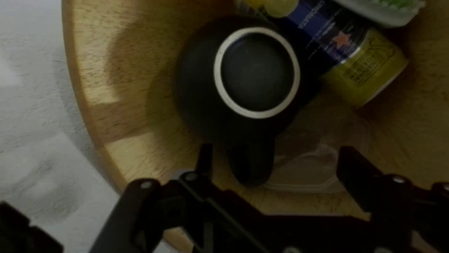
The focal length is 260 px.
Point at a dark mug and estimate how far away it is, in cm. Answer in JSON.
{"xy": [201, 102], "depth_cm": 17.3}
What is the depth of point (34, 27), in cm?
34.8
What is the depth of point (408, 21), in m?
0.182
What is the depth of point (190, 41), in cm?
18.4
